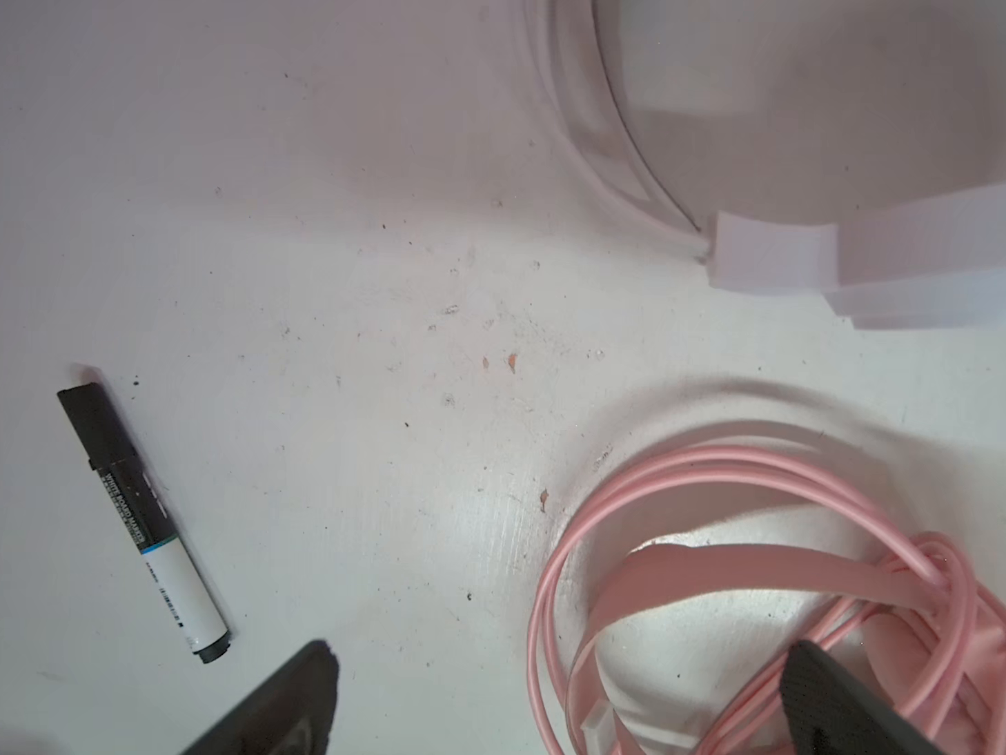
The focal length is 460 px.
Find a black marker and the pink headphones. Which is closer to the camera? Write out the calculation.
Black marker: at (102, 435), depth ≈ 22.5 cm
Pink headphones: at (967, 674), depth ≈ 15.4 cm
Depths: 15.4 < 22.5
Closer: pink headphones
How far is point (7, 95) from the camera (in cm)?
20.6
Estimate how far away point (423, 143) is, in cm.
19.5
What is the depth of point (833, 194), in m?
0.19
